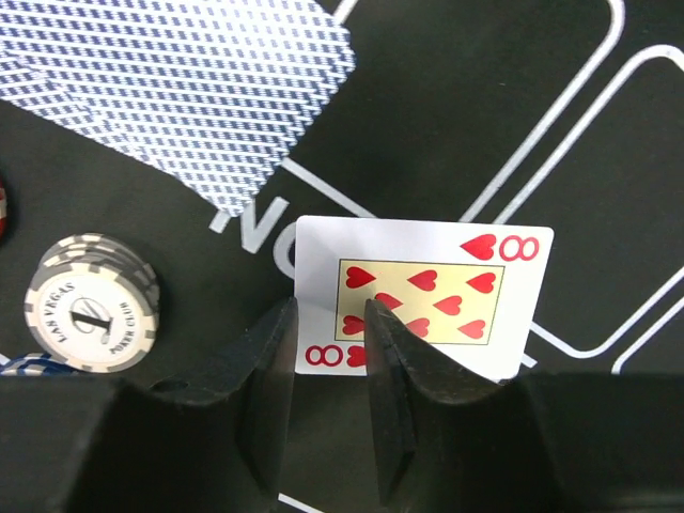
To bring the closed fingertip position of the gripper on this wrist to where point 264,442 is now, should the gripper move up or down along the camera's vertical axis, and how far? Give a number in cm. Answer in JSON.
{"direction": "down", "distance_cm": 2.1}

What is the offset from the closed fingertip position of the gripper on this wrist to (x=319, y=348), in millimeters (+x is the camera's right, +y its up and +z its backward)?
(-5, -16, -8)

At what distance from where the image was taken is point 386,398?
0.315ft

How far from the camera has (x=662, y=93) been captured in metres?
0.13

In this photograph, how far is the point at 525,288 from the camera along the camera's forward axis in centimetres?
15.0

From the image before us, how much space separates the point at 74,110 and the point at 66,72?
0.035 ft

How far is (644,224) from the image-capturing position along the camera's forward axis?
14.2cm

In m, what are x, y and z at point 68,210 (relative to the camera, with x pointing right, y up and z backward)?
(-0.088, 0.015, -0.135)

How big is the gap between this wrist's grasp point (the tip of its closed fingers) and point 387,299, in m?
0.02

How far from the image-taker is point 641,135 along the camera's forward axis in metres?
0.13

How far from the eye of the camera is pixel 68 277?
0.413 ft

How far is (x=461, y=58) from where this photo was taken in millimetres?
122

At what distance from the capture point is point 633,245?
145 mm

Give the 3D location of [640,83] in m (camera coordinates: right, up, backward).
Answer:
(0.091, 0.052, -0.126)

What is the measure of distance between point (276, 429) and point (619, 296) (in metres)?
0.13

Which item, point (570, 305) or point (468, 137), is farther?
point (570, 305)

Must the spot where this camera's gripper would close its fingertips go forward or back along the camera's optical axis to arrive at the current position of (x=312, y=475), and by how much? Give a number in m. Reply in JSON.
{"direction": "forward", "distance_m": 0.031}

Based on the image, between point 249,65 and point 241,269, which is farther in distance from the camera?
point 241,269

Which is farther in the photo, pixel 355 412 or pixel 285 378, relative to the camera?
pixel 355 412

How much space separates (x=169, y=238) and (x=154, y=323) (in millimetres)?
28

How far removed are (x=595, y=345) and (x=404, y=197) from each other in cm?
9.7

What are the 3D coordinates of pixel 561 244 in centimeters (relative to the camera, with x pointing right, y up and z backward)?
(7.6, 0.4, -14.4)

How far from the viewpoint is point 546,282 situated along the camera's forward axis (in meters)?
0.15

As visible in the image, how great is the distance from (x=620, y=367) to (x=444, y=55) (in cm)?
13.7

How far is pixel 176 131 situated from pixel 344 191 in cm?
5.4
